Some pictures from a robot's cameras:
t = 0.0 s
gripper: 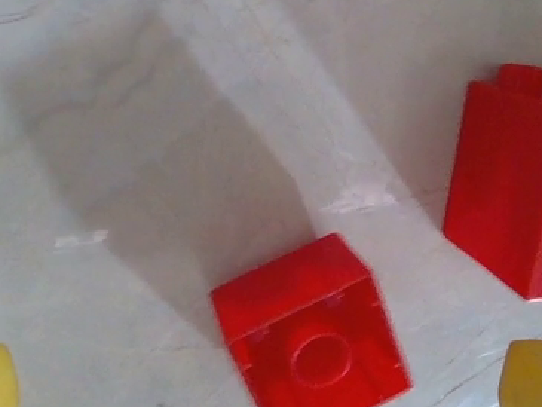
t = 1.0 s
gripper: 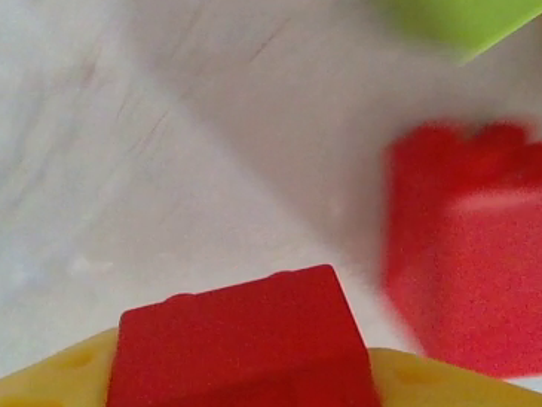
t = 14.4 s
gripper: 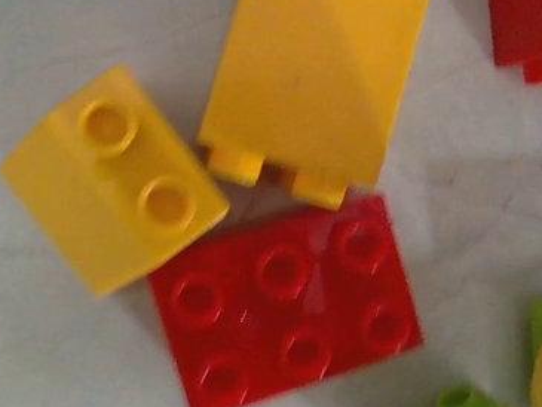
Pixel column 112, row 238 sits 10.0 centimeters from the camera.
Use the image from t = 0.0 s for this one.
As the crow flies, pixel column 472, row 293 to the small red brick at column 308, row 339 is 5.7 centimeters.
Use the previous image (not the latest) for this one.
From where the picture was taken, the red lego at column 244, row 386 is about 7.0 centimeters away.
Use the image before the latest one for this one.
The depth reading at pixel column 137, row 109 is 11.4 centimeters.
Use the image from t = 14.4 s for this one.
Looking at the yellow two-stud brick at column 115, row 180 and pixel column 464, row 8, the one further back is pixel column 464, row 8.
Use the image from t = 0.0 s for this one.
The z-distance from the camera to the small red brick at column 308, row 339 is 11.7 centimeters.
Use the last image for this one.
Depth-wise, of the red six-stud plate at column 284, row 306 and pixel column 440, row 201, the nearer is the red six-stud plate at column 284, row 306.
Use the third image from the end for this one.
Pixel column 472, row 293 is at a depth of 15.3 centimeters.
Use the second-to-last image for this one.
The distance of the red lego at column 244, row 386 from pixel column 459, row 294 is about 5.0 centimeters.
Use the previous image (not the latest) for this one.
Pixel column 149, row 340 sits 7.9 centimeters from the camera.
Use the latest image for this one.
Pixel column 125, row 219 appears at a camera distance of 9.6 centimeters.
